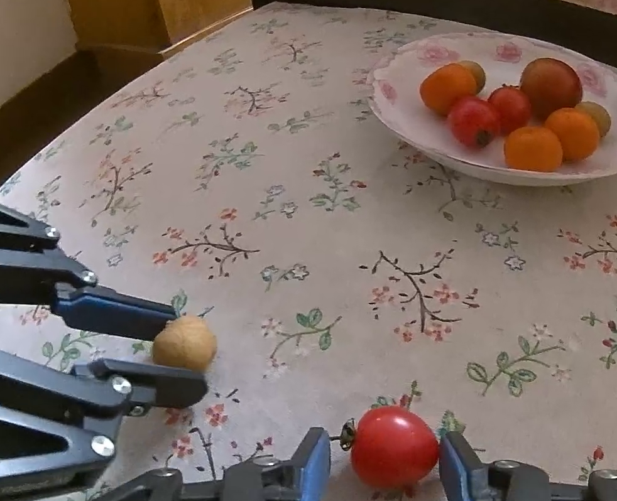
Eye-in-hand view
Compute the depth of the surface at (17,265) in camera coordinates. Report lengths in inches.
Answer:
5.8 in
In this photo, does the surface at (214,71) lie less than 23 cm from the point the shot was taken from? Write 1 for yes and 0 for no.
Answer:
0
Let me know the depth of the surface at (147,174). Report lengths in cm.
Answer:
30.9 cm
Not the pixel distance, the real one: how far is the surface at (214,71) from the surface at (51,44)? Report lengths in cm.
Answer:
95.1 cm
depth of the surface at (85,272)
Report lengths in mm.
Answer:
174 mm
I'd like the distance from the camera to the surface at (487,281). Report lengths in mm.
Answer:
206 mm
